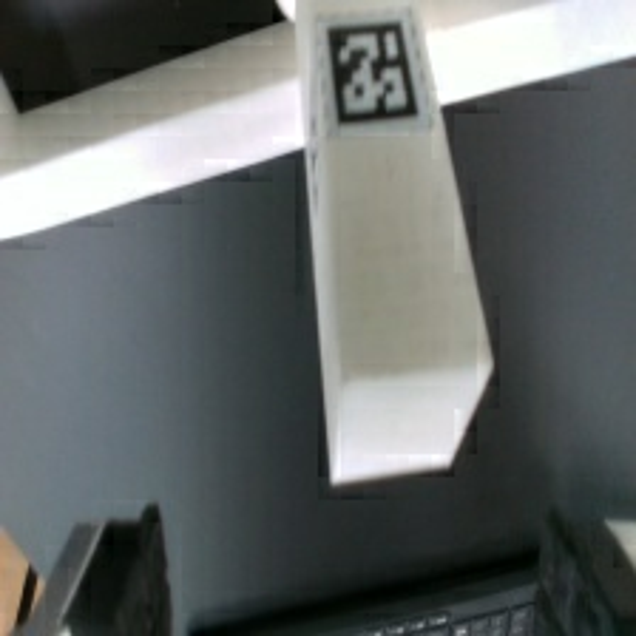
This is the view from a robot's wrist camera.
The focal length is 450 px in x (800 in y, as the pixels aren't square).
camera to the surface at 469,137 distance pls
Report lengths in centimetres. 24.6 cm
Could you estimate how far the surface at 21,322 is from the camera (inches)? 11.4 in
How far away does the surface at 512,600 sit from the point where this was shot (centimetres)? 46.4 cm
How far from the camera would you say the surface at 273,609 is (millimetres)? 485 mm
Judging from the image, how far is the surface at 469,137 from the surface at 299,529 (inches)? 10.2 in
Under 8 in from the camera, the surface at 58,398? no
